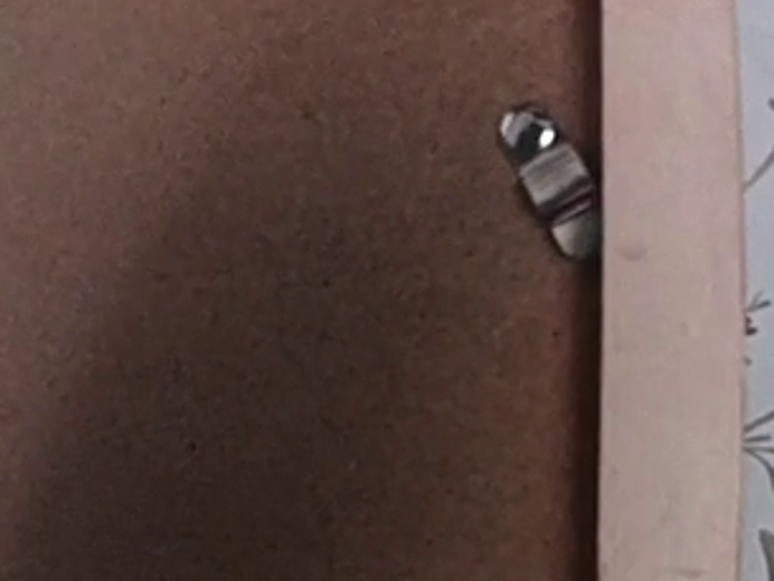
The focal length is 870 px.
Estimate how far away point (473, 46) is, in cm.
13.7
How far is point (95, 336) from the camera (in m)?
0.148
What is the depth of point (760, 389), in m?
0.158
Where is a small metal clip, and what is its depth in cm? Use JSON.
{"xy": [559, 186], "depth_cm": 13.0}
